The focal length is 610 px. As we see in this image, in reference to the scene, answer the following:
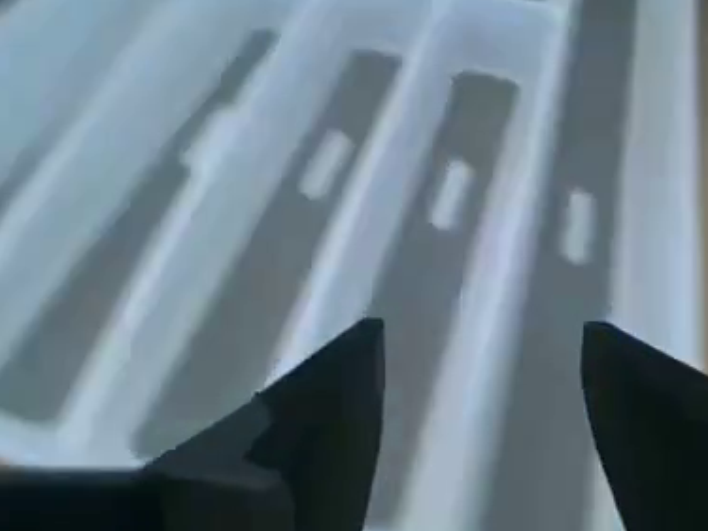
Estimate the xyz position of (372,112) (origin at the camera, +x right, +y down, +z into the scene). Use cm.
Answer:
(1.0, -7.4, 29.6)

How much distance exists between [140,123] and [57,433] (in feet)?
0.461

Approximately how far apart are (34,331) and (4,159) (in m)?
0.081

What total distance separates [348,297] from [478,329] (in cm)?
5.0

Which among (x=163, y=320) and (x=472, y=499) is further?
(x=163, y=320)

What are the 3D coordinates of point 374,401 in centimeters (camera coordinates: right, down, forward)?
(0.3, 1.9, 8.9)

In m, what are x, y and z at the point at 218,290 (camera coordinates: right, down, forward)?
(-0.051, 0.009, 0.245)

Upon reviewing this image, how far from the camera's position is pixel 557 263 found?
24.9 cm

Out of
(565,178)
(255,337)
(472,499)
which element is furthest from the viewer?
(565,178)

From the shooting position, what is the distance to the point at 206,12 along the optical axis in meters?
0.318

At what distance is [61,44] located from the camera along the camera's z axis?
11.83 inches

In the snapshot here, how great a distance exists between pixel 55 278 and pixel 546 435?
0.190 metres

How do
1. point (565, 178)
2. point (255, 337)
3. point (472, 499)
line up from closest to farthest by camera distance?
point (472, 499) → point (255, 337) → point (565, 178)

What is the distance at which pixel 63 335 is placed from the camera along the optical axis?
233 millimetres

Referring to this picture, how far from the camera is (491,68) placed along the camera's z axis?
0.315m

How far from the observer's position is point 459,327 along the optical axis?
230 millimetres

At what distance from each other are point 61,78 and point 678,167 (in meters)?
0.277

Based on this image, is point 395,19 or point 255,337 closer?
point 255,337

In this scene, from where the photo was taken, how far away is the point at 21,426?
0.697ft

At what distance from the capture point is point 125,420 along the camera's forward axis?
0.215 meters

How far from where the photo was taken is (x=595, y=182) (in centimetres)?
27.5

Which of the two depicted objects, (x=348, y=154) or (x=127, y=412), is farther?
(x=348, y=154)

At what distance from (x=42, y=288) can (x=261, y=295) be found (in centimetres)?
8.1
